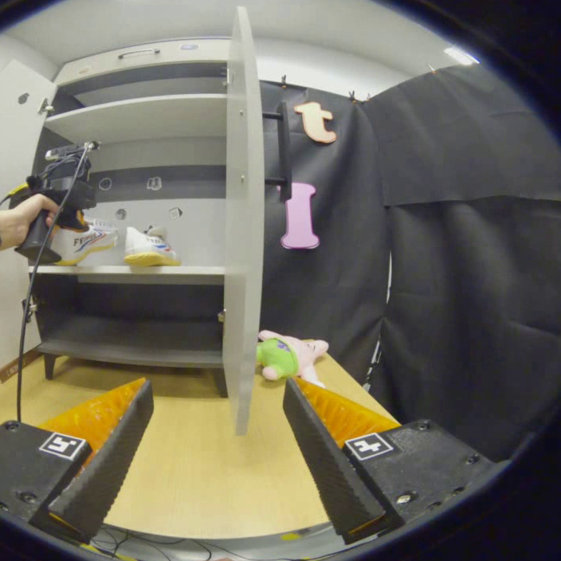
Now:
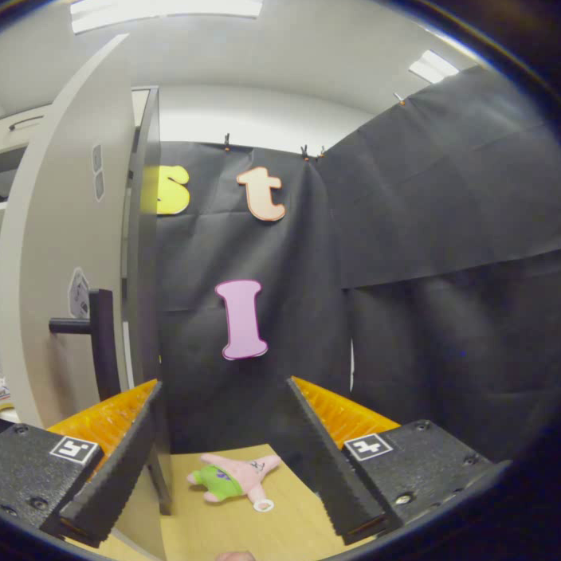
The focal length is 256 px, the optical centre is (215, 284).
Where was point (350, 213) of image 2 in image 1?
[391, 145]
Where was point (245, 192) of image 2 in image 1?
[302, 119]
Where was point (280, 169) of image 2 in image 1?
[331, 105]
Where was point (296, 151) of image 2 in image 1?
[345, 94]
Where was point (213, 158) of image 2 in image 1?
[273, 92]
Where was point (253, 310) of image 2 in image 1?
[308, 208]
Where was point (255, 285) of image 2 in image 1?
[310, 188]
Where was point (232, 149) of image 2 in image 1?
[288, 87]
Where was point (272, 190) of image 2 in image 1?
[325, 120]
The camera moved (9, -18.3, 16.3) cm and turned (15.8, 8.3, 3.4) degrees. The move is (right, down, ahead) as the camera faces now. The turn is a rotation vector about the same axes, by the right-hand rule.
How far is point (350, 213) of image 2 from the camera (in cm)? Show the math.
Match in image 1: (391, 145)
Lens distortion: too large to triangulate
Depth ≈ 89.2 cm
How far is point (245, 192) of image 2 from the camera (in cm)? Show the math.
Match in image 1: (302, 119)
Lens distortion: too large to triangulate
Depth ≈ 100.1 cm
